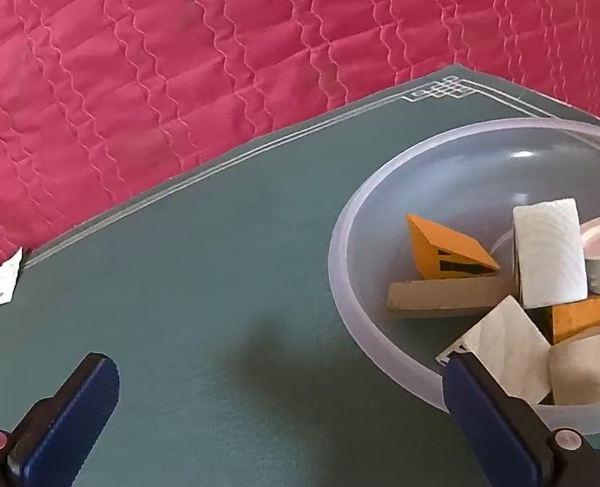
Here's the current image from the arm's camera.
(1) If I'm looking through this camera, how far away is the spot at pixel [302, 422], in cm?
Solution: 17.1
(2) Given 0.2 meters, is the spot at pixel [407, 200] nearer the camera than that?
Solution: nope
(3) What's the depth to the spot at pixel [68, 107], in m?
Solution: 0.395
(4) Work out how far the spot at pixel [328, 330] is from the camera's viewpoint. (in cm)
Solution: 21.1
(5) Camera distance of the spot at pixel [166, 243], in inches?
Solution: 13.5
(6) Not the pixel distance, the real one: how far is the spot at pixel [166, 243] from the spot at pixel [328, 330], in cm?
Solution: 19.5
